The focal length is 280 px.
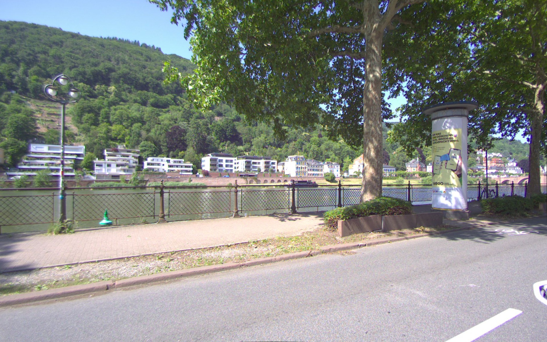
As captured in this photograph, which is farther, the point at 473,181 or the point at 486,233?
the point at 473,181

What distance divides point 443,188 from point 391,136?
12449mm

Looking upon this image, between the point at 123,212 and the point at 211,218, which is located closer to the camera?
the point at 123,212

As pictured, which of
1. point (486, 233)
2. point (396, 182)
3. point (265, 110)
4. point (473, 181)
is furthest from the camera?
point (473, 181)

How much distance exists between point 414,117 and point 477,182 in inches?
233

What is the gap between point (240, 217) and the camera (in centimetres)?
958

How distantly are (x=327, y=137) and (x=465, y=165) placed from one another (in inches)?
342

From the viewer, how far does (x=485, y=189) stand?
1897 cm

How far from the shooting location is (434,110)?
11.1 metres

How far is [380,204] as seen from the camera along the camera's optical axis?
801cm

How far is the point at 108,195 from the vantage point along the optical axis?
8.03m

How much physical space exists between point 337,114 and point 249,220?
10527mm

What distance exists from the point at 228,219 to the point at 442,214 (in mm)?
8197

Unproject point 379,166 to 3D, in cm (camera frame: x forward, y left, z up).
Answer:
(904, -336, 22)

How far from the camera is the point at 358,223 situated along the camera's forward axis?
24.7 ft

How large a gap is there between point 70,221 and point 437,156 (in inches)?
490

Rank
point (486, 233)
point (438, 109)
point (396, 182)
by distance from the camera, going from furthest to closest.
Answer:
point (396, 182) > point (438, 109) > point (486, 233)

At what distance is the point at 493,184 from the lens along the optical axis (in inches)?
795

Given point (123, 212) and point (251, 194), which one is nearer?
point (123, 212)

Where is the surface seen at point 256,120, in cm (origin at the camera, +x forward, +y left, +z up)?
(900, 62, 162)

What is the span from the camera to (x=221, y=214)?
10033mm

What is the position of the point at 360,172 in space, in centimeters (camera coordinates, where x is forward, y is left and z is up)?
(916, -278, 1)

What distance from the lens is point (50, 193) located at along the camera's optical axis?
744 cm
